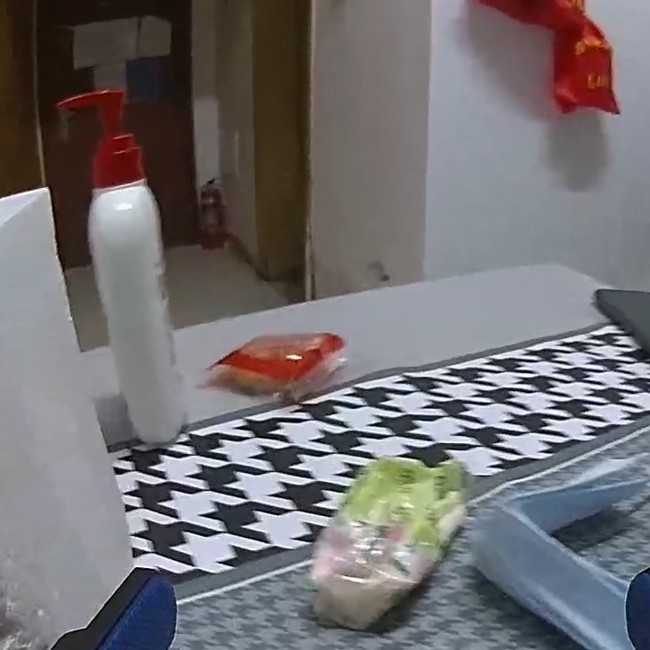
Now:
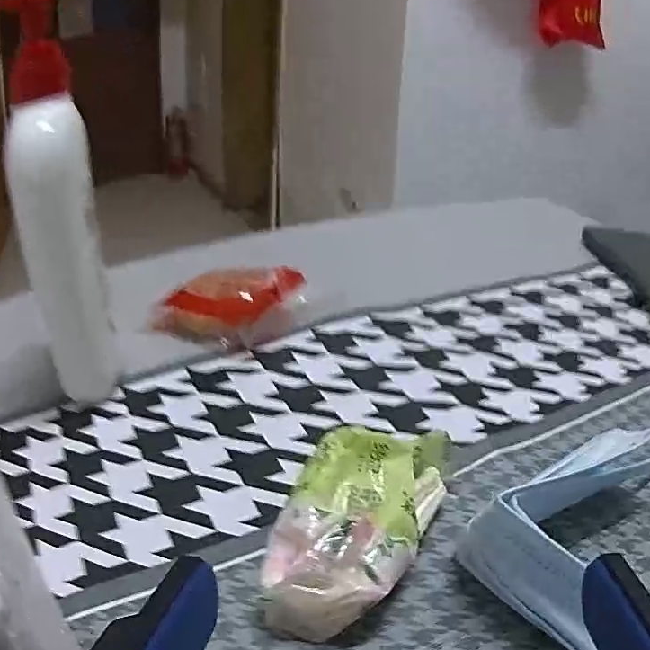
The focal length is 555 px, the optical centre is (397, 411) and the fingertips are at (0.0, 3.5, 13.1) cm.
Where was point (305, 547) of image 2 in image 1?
[348, 546]
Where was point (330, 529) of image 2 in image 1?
[368, 533]
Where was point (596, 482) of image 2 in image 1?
[589, 498]
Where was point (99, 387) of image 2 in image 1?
[166, 432]
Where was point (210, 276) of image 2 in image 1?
[262, 340]
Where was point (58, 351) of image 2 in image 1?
[130, 402]
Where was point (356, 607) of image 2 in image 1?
[389, 595]
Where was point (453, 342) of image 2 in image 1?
[474, 395]
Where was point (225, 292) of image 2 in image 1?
[275, 354]
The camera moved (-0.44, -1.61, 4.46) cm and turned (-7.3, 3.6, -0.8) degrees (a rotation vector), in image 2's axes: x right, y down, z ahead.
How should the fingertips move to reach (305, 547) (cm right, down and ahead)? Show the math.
Match in image 1: (348, 546)
Lens distortion: small
With the camera's turn undone = (348, 546) rotated by (7.3, -3.6, 0.8) degrees = (313, 473)
Shift in y = 473 − 547 = -74 px
Pixels from centre = 473 − 411 = 62 px
Depth = (focal length × move down − pixels from centre × move ahead) ÷ shift = (555 × (-1.61) − 62 × 4.46) ÷ (-74) = (-893.55 − 276.52) ÷ (-74) = -1170.07 ÷ (-74) = 15.8 cm
Right of the camera ≈ -2.7 cm
Down from the camera ≈ 4.0 cm
Offset = (right, down, depth) − fingertips = (-2.7, 4.0, 15.8) − (0.0, 3.5, 13.1) = (-2.7, 0.5, 2.7) cm
Is that point where the fingertips would close? no
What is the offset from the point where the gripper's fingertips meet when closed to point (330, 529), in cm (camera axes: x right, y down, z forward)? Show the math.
Match in image 1: (368, 533)
Lens distortion: small
With the camera's turn undone = (368, 533) rotated by (7.3, -3.6, 0.8) degrees = (333, 460)
Shift in y = 460 − 529 = -69 px
Pixels from centre = 460 − 411 = 49 px
Depth = (focal length × move down − pixels from centre × move ahead) ÷ shift = (555 × (-1.61) − 49 × 4.46) ÷ (-69) = (-893.55 − 218.54) ÷ (-69) = -1112.09 ÷ (-69) = 16.1 cm
Right of the camera = (x − centre x) × depth ÷ focal length = (330 − 397) × 16.1 ÷ 555 = -1.9 cm
Down from the camera = (y − centre y) × depth ÷ focal length = (529 − 411) × 16.1 ÷ 555 = 3.4 cm
Offset = (right, down, depth) − fingertips = (-1.9, 3.4, 16.1) − (0.0, 3.5, 13.1) = (-1.9, -0.1, 3.0) cm
Is that point where the fingertips would close? no
